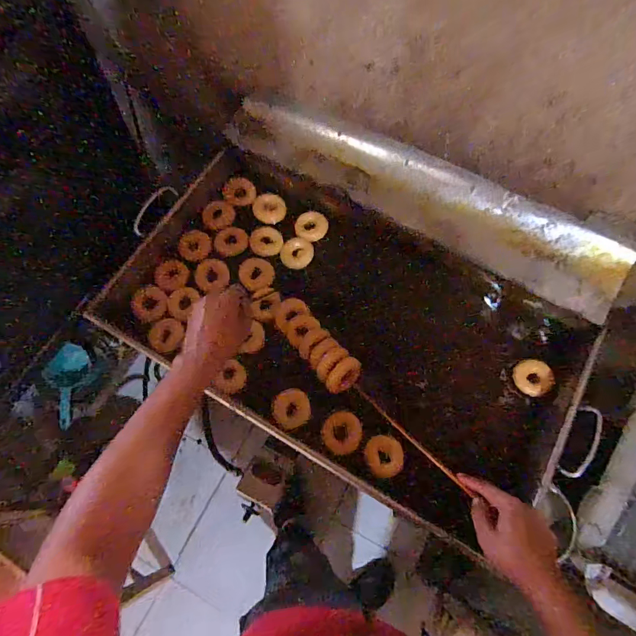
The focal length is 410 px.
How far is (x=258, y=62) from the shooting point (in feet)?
2.71

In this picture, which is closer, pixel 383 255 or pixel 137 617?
pixel 383 255

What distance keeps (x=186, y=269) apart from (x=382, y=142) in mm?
470

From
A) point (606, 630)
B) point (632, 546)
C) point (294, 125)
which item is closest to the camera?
point (606, 630)

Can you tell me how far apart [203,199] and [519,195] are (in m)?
0.64

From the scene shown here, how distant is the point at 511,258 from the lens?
806mm

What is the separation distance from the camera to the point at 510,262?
0.81 meters

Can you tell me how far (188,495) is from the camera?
4.706 ft

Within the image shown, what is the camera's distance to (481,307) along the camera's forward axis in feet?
2.78

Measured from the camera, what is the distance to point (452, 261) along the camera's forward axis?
0.86 meters

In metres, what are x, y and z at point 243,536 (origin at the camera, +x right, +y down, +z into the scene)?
(-0.262, 0.769, 1.458)

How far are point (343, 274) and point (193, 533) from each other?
1.09 m

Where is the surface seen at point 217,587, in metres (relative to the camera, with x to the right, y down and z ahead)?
(-0.339, 0.912, 1.399)

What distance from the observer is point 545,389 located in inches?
30.55

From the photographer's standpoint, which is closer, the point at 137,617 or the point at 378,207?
the point at 378,207

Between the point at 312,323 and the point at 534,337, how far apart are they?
0.43m

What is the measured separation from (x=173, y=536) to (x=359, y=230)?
120.2cm

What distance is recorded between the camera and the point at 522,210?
30.52 inches

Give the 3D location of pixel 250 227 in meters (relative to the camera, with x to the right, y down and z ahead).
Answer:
(-0.150, -0.200, 0.915)

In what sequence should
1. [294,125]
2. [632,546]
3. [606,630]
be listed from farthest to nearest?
[294,125]
[632,546]
[606,630]

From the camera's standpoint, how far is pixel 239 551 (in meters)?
1.44

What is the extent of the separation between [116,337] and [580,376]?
0.84 meters

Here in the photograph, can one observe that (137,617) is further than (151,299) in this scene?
Yes
